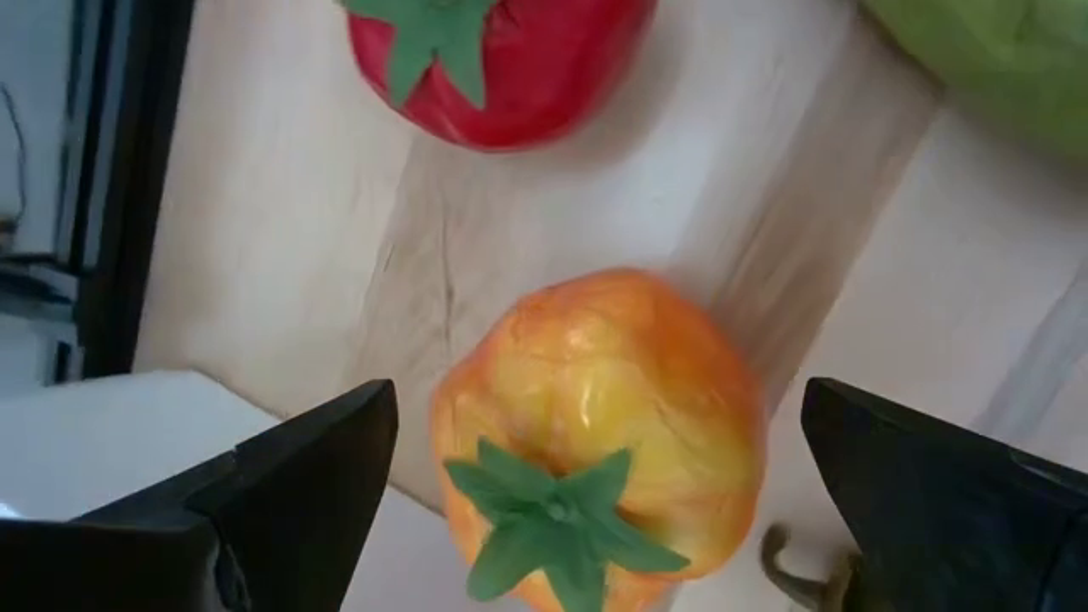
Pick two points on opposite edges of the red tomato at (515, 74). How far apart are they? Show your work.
Real span ≈ 5.6 cm
Opposite edges: (364, 74), (619, 74)
Apparent span = 619 - 364 = 255 px
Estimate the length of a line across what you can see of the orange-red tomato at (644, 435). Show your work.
Real span ≈ 6.9 cm
Opposite edges: (443, 478), (758, 412)
Apparent span = √((758 - 443)² + (478 - 412)²) = 322 px
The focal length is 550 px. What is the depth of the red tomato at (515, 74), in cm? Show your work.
Depth = focal length × real span / apparent span = 550 × 5.6 / 255 = 12.1 cm
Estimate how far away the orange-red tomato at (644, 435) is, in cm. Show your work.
Depth = focal length × real span / apparent span = 550 × 6.9 / 322 = 11.8 cm
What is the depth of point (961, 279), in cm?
13.4
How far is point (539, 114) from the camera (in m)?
0.118
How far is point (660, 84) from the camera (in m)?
0.148
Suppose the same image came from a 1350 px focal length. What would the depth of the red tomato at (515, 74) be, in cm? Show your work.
Depth = focal length × real span / apparent span = 1350 × 5.6 / 255 = 29.6 cm
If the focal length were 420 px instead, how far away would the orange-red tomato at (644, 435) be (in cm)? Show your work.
Depth = focal length × real span / apparent span = 420 × 6.9 / 322 = 9.0 cm
